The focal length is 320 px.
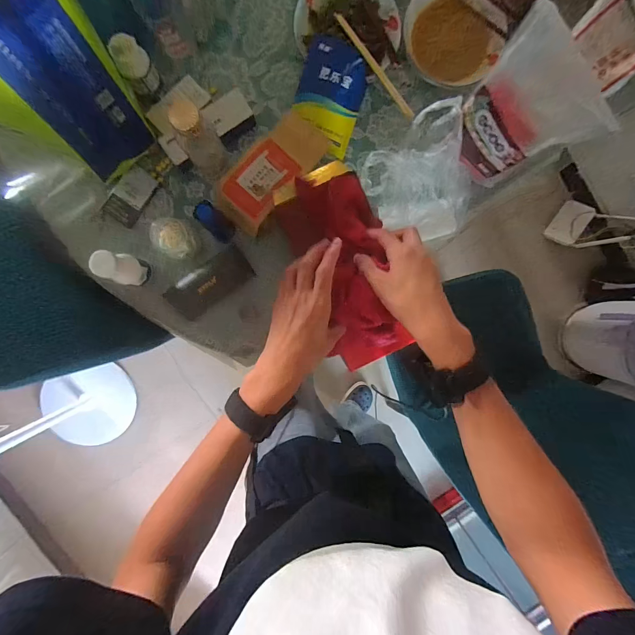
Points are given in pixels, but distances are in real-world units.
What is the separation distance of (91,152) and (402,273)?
0.481 metres

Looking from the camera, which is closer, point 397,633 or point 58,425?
point 397,633

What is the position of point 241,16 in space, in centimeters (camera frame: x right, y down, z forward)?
(-13.2, -52.1, 55.4)

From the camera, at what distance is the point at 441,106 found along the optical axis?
51.2 centimetres

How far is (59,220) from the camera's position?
0.566m

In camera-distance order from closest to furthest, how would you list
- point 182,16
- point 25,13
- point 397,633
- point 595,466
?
point 397,633
point 25,13
point 182,16
point 595,466

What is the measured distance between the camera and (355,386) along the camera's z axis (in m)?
1.391

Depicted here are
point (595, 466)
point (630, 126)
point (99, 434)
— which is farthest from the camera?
point (99, 434)

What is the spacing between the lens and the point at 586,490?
88.0 centimetres

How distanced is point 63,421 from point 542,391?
1721 mm

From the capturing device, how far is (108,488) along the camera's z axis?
4.454 ft

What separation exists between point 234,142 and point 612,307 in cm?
137.5

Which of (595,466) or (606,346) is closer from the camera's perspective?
(595,466)

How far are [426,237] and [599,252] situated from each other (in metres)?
1.322

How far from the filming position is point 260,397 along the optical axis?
0.351m

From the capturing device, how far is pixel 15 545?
1241 millimetres

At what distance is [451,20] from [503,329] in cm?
85.0

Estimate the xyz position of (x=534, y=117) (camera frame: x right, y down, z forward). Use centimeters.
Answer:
(30.1, -27.8, 44.6)

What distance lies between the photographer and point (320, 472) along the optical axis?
457 millimetres

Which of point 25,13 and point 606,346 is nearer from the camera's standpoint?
point 25,13

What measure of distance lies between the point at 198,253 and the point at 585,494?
1.161 m

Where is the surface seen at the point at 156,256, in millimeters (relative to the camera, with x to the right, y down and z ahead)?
(-286, -109, 570)

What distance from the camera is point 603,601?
24.5 centimetres
